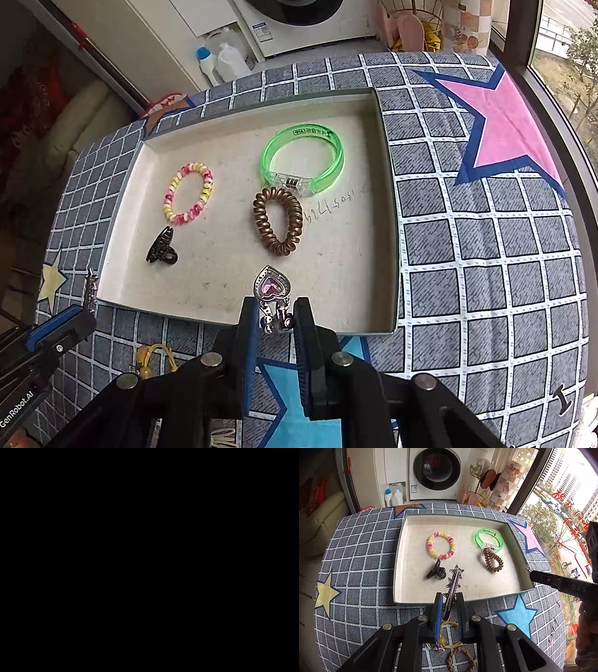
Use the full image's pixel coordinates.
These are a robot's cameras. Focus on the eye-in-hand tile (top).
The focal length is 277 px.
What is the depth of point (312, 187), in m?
0.223
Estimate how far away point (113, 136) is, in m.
0.431
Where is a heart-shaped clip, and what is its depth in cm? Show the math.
Location: (271, 290)
Edges: (272, 267), (272, 333)
Size in pixels = 333 - 267 = 66 px
Actual size ≈ 3.3 cm
Distance = focal length * actual size / size in pixels = 277 * 3.3 / 66 = 13.8 cm
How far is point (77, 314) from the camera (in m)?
0.156
